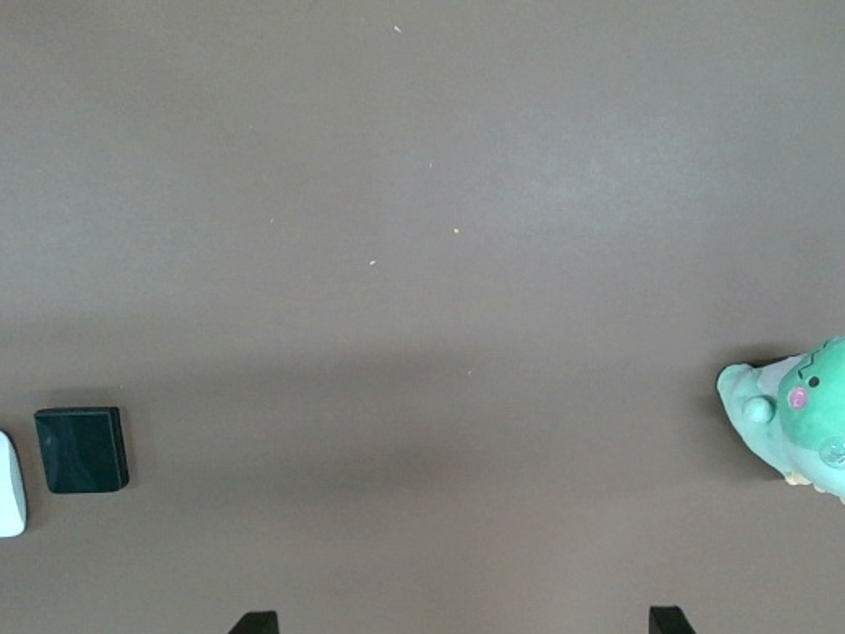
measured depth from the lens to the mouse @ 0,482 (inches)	23.9
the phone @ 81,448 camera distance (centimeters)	60.1
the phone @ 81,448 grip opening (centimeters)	7.9
